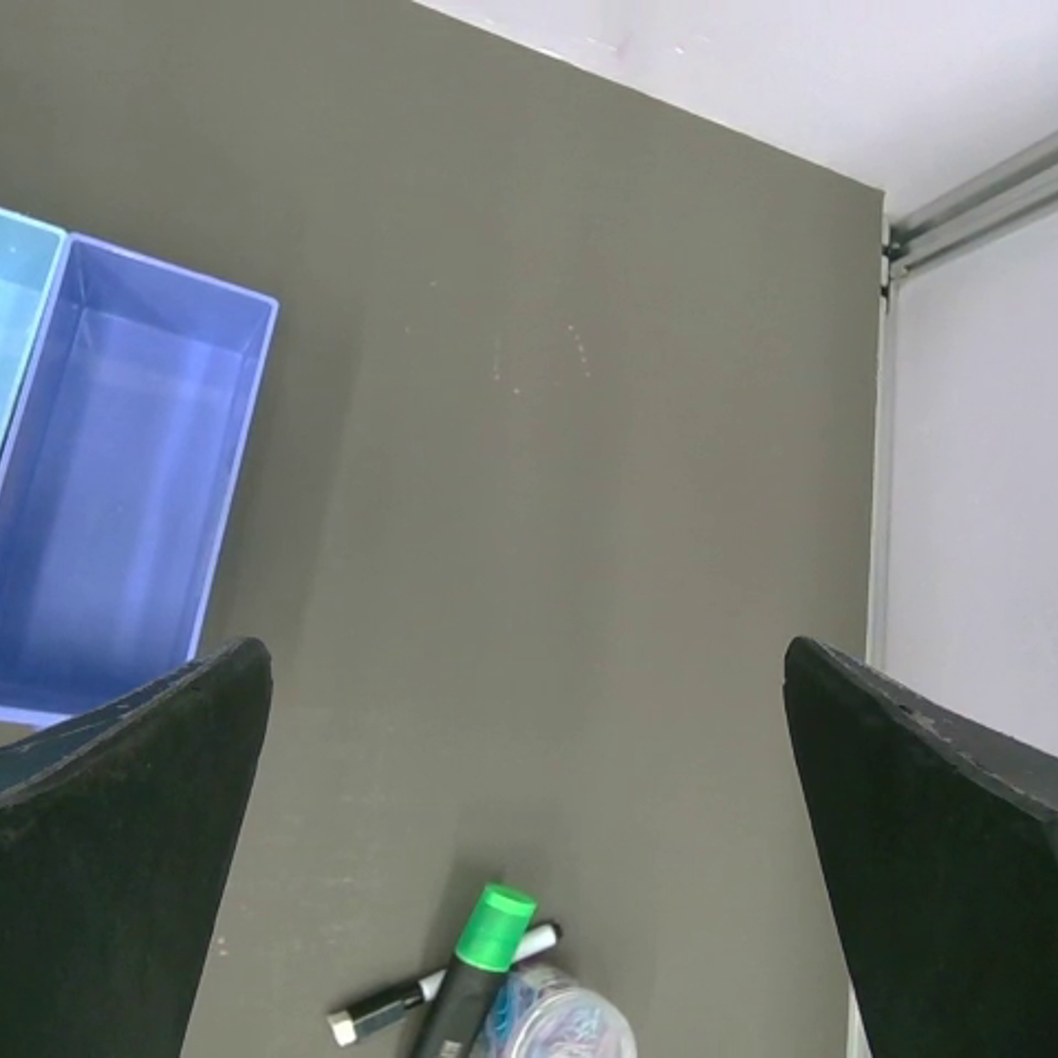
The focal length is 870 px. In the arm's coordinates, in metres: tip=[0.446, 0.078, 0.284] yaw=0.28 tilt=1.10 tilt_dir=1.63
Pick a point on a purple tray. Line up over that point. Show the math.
Purple tray: pixel (106, 486)
Where the gripper would land: (300, 675)
Error right in the image ≈ -0.085 m
Error up in the image ≈ 0.077 m
Image right, in the arm's axes = (cos(yaw), sin(yaw)) = (cos(0.28), sin(0.28)) = (0.961, 0.276)
Image up, in the arm's axes = (-sin(yaw), cos(yaw)) = (-0.276, 0.961)
Move = error right * image right + error up * image up = -0.085 * (0.961, 0.276) + 0.077 * (-0.276, 0.961) = (-0.103, 0.051) m
Goal = tip + move = (0.446, 0.078) + (-0.103, 0.051) = (0.343, 0.129) m
Length of the move = sqrt((-0.103)^2 + 0.051^2) = 0.115 m
Already lined up (within 0.02 m)? 0.115 >= 0.02, so no
